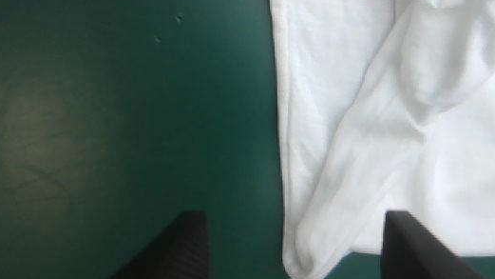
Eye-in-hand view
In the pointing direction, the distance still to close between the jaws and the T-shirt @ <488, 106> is 11.9 centimeters.
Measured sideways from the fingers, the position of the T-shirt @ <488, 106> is 9.5 centimeters to the right.
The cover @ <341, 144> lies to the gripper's right.
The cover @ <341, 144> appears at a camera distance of 22.3 centimeters.
